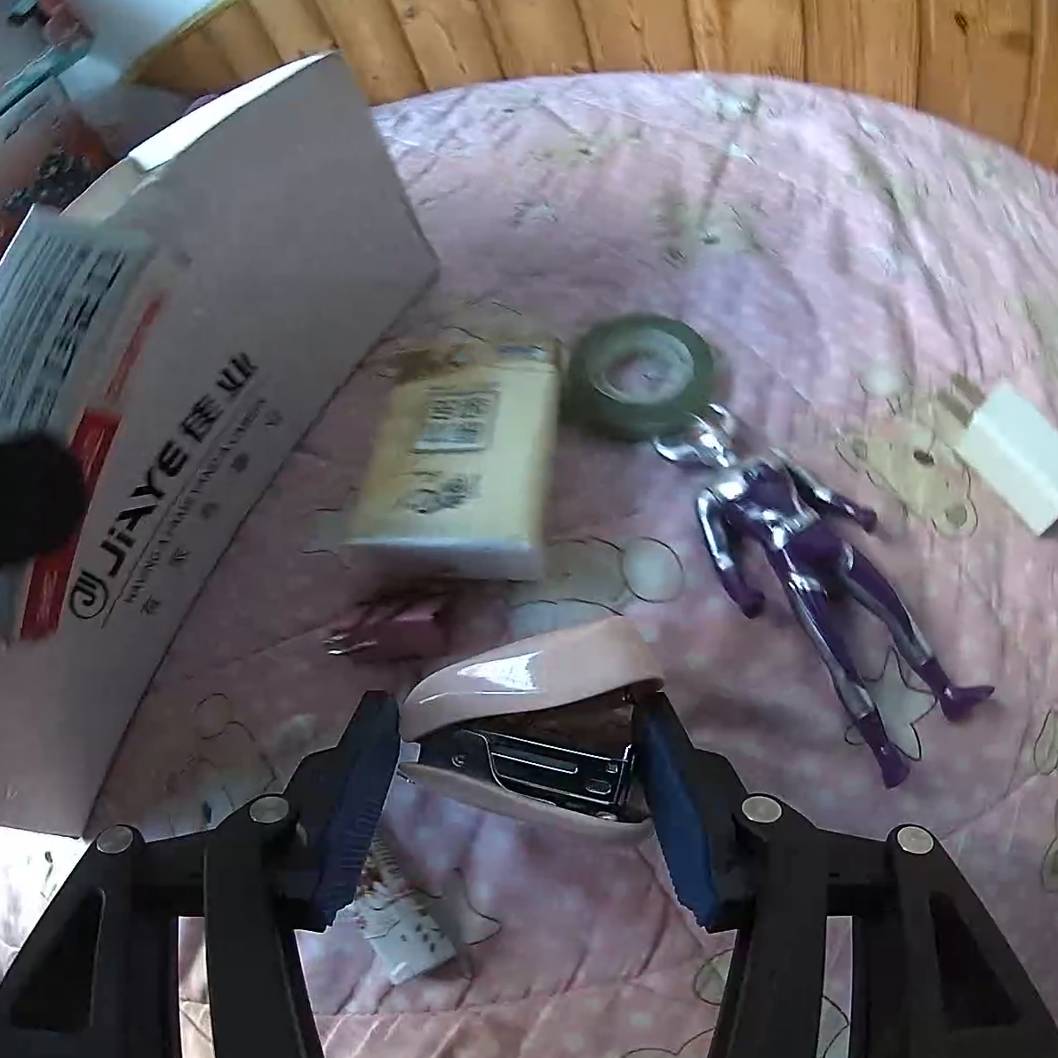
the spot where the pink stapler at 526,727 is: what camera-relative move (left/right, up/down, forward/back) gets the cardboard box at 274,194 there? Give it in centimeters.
Right: 8.4cm, then down: 16.0cm, then back: 3.1cm.
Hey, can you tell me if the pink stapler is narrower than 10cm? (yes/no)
Yes.
